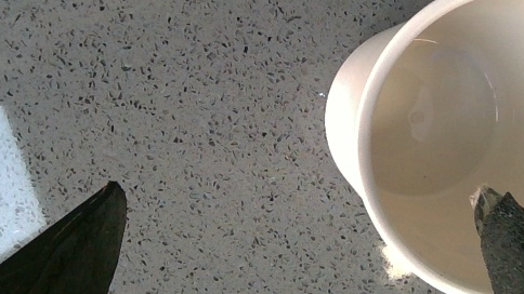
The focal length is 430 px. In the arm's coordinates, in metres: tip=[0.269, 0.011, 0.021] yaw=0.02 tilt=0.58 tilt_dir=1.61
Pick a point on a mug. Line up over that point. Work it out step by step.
Mug: at (481, 91)
Where the gripper would land: (276, 166)
Offset right in the image ≈ 0.095 m
Offset up in the image ≈ 0.037 m
Image right, in the arm's axes = (cos(yaw), sin(yaw)) = (cos(0.02), sin(0.02)) = (1.000, 0.020)
Image up, in the arm's axes = (-sin(yaw), cos(yaw)) = (-0.020, 1.000)
Move = offset right · image right + offset up · image up = 0.095 · (1.000, 0.020) + 0.037 · (-0.020, 1.000) = (0.094, 0.039) m
New position = tip + move = (0.269, 0.011) + (0.094, 0.039) = (0.363, 0.050) m
Distance to move = √(0.094² + 0.039²) = 0.102 m
Already lined up (within 0.02 m)? 0.102 ≥ 0.02, so no
